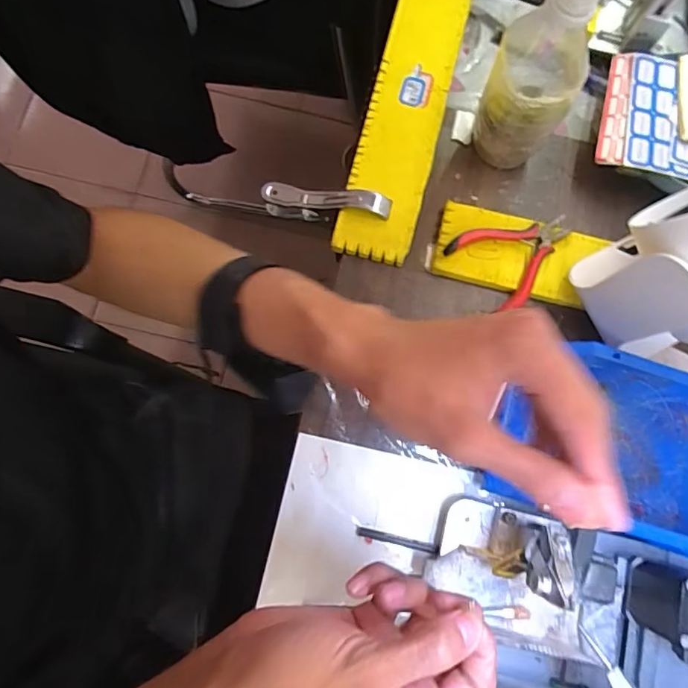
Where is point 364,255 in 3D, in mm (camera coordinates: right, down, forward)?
(18, -75, 432)

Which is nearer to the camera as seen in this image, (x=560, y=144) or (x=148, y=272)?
(x=148, y=272)

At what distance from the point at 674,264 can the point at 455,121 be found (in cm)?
25.8

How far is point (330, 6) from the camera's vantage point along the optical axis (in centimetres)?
58.5

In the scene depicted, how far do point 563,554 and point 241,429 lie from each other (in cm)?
34.1

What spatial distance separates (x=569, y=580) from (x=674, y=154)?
1.207 feet

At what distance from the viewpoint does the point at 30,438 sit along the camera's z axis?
0.45 m

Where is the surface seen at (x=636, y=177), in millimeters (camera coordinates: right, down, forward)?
(272, -155, 455)

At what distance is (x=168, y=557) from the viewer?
0.47m

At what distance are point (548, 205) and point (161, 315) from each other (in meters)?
0.35

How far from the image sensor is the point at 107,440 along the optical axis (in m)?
0.48

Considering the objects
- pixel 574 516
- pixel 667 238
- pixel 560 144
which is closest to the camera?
pixel 574 516

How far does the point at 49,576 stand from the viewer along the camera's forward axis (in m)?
0.43

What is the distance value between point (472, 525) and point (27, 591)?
0.36m

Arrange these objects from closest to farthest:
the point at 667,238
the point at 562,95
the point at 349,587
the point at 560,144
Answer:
the point at 349,587, the point at 667,238, the point at 562,95, the point at 560,144

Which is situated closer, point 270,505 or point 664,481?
point 664,481

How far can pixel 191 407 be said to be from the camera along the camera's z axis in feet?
1.73

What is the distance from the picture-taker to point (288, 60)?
69.3cm

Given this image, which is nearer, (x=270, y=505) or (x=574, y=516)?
(x=574, y=516)

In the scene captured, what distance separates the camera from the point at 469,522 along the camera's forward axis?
0.37m

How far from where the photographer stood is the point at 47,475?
0.45 meters

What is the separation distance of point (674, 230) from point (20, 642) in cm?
55.0

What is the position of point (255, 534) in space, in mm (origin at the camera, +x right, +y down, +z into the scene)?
(-83, 182, 484)
